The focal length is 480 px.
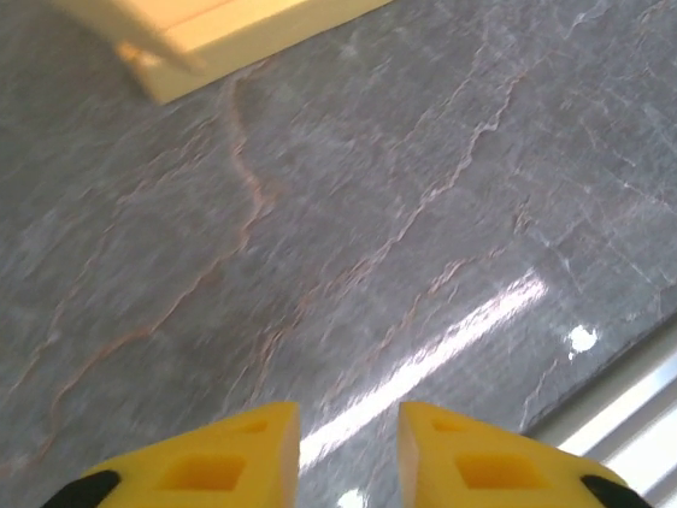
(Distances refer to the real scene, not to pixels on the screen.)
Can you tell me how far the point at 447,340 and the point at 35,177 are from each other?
15.2 centimetres

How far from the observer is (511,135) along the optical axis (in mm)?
183

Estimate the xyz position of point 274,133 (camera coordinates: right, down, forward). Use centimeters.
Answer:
(-2.3, -4.3, 16.8)

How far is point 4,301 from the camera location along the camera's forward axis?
15.1cm

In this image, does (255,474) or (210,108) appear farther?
(210,108)

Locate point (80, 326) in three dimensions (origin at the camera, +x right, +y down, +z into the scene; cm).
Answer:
(-8.4, 2.4, 15.5)

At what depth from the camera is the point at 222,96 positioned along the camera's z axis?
16.5 cm

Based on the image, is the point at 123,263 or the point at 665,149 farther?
the point at 665,149

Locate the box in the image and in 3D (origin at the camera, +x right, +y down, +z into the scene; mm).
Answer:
[240, 7], at (-27, -67, 128)

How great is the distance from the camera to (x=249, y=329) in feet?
0.538

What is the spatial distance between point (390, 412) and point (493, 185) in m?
0.093

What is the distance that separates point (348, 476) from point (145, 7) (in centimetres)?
17.7

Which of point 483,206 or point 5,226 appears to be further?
point 483,206

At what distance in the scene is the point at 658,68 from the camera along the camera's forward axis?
0.197 metres

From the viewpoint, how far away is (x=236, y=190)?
165 mm

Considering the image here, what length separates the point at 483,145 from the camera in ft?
0.595

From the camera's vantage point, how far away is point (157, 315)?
159 millimetres

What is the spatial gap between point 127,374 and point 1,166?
0.079m
